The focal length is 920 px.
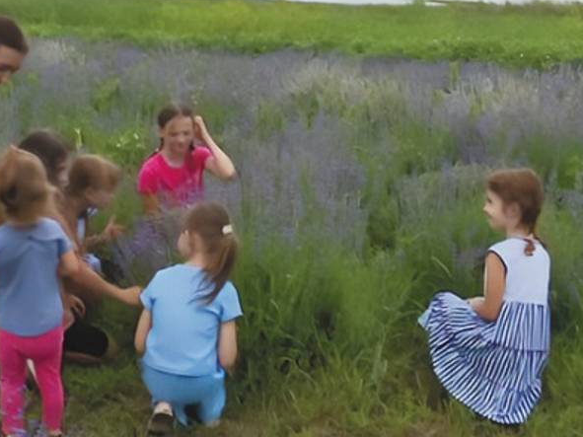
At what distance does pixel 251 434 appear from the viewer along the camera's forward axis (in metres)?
3.61

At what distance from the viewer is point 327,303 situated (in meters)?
4.12

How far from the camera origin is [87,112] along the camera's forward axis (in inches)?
282

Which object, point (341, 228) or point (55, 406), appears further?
point (341, 228)

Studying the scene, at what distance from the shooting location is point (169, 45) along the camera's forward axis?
13448 millimetres

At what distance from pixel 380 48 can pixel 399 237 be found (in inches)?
432

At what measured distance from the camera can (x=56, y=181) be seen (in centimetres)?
402

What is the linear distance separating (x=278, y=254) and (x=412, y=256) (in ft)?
2.73

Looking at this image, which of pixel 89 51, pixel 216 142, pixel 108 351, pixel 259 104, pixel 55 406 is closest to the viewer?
pixel 55 406

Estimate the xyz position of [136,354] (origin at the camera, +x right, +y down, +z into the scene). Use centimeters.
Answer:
(-69, 61, 410)

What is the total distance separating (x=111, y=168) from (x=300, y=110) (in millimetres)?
3713

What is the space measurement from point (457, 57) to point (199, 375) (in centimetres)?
1212

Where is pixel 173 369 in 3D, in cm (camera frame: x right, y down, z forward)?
(-45, 57, 348)

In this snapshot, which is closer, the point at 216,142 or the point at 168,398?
the point at 168,398

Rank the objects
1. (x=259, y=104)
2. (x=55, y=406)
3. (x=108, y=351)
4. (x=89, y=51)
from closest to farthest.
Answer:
(x=55, y=406) < (x=108, y=351) < (x=259, y=104) < (x=89, y=51)

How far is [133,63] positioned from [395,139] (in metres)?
4.55

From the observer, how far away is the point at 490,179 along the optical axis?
12.5ft

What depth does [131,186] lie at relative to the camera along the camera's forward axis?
5011 mm

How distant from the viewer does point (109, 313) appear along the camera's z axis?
14.0ft

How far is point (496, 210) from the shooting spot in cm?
385

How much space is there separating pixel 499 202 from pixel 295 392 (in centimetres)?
114

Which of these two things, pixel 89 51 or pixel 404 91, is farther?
pixel 89 51

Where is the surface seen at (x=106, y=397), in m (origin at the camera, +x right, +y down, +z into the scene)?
(-0.79, 0.76, 3.88)
